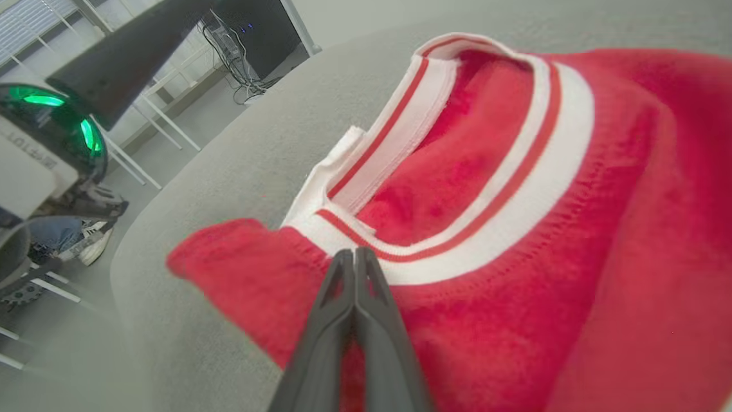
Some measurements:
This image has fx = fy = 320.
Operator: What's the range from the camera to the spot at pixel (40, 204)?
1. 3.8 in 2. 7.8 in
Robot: 1. 3.8 in
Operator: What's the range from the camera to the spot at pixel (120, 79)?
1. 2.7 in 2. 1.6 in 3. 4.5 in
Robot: 3. 4.5 in
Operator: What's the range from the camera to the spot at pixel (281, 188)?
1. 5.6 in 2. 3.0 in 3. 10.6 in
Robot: 3. 10.6 in
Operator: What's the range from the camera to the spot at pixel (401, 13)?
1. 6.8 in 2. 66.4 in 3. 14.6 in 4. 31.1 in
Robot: 4. 31.1 in
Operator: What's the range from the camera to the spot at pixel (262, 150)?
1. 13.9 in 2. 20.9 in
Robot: 1. 13.9 in
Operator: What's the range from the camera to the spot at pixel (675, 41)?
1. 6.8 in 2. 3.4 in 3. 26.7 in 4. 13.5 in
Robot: 1. 6.8 in
